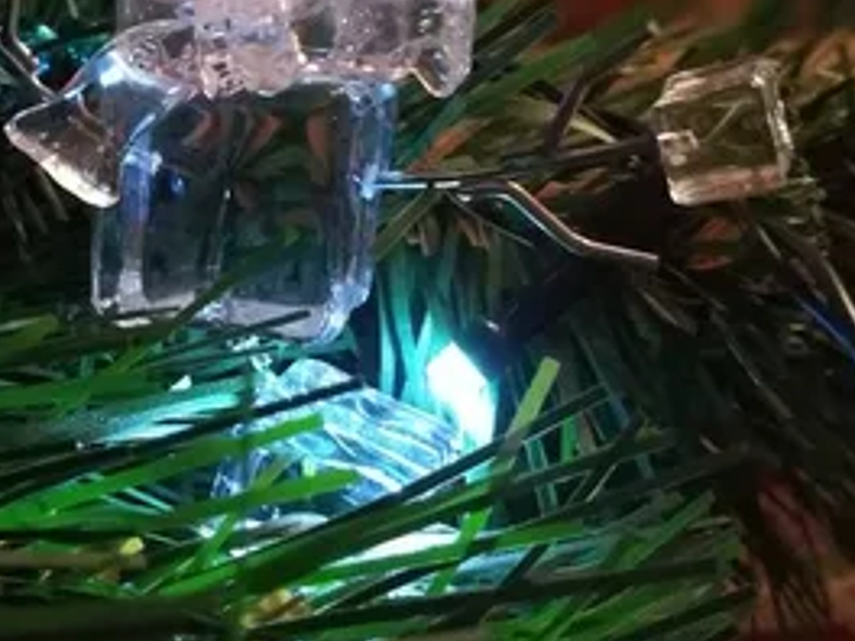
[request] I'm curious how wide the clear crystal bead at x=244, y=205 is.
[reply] Roughly 24 millimetres.
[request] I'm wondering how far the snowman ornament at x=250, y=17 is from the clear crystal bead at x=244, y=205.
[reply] About 15 millimetres.
